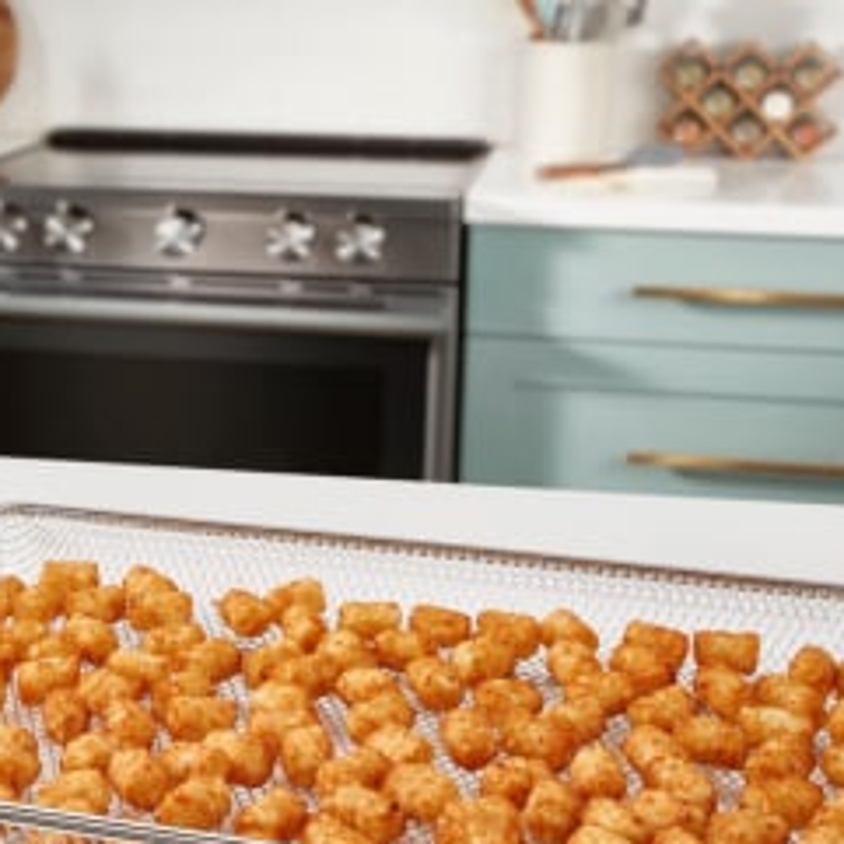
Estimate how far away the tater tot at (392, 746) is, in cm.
86.7
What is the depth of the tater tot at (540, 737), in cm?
88.1
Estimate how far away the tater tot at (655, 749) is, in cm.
87.5
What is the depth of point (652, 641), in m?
1.00
